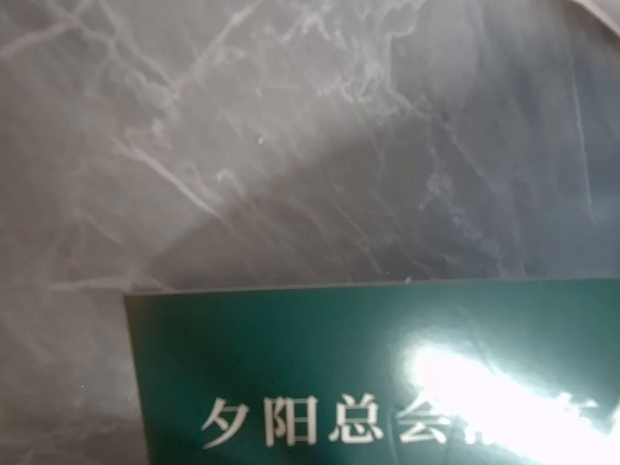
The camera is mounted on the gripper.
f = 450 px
Of point <380, 197> and point <168, 33>, nearest the camera position is point <168, 33>.
Measured from the camera, point <67, 6> is 6.6 centimetres away.
The range from the camera to point <447, 29> is 11.3 centimetres.
Straight-line distance, point <200, 207> to point <340, 216>: 3.4 centimetres.
Along the camera's viewing axis, point <340, 216> is 10.4 centimetres out.
The z-distance from the camera to point <392, 85> is 10.6 centimetres.
